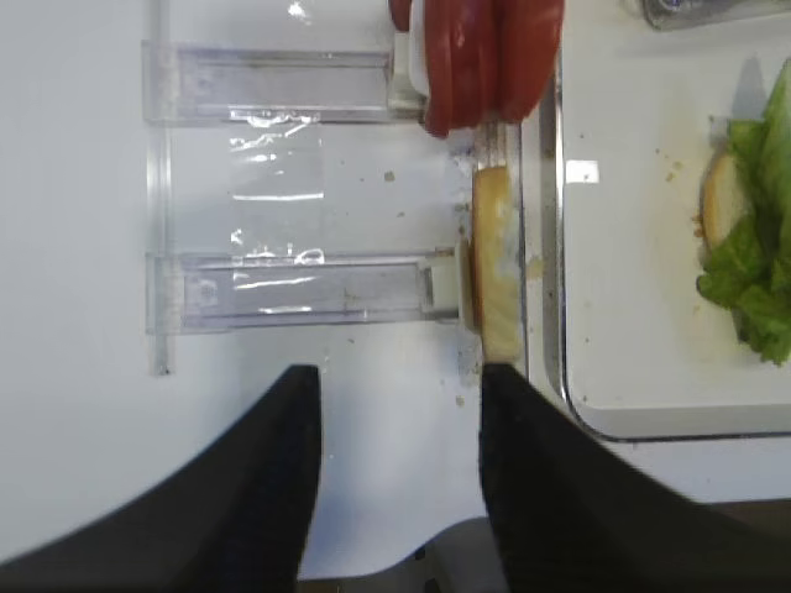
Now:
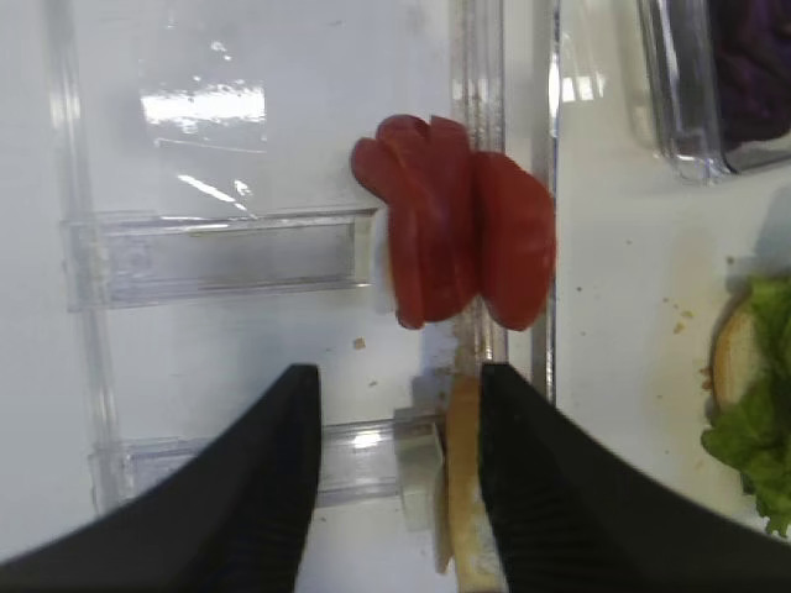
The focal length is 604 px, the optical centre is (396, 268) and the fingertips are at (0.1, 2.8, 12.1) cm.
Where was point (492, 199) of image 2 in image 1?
out of view
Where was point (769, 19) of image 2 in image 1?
out of view
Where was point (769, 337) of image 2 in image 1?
[749, 171]
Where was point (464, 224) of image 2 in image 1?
[488, 12]
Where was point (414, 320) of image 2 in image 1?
[441, 122]
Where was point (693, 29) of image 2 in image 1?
out of view
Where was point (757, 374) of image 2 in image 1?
[741, 212]
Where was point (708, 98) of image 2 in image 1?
out of view
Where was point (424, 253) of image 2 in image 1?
[455, 17]
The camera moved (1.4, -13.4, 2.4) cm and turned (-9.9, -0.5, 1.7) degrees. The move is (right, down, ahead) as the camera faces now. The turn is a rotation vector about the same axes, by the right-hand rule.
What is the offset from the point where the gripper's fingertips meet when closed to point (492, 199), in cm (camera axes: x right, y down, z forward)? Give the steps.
Same point in image 1: out of view, so can't triangulate
Estimated depth ≈ 20.5 cm
Right of the camera = (x − centre x) × depth / focal length = (492 − 396) × 20.5 / 604 = 3.3 cm
Down from the camera = (y − centre y) × depth / focal length = (199 − 268) × 20.5 / 604 = -2.3 cm
From the fingertips = (right, down, depth) − fingertips = (3.3, -2.3, 20.5) − (0.1, 2.8, 12.1) = (3.2, -5.1, 8.4) cm
Is that point where the fingertips would close? no
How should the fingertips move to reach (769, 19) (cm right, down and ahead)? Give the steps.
Same point in image 1: out of view, so can't triangulate
Estimated depth ≈ 22.6 cm
Right of the camera ≈ 13.8 cm
Down from the camera ≈ -9.3 cm
From the fingertips = (right, down, depth) − fingertips = (13.8, -9.3, 22.6) − (0.1, 2.8, 12.1) = (13.7, -12.1, 10.5) cm
Is that point where the fingertips would close? no
